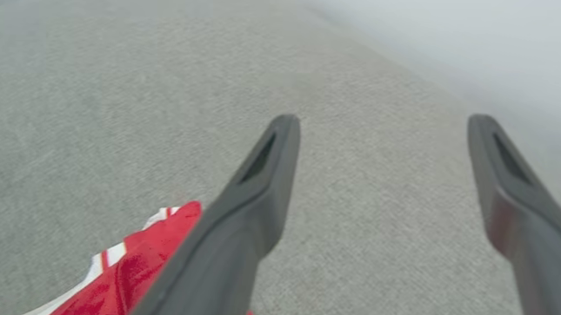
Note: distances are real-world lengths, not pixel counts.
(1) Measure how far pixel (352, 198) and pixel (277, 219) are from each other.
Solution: 9.2 in
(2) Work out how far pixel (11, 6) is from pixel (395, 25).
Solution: 20.7 in
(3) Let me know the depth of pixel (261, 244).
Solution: 3.4 in
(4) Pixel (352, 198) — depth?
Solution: 12.5 in
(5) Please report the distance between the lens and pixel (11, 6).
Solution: 23.5 in
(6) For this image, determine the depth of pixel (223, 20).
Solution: 20.8 in
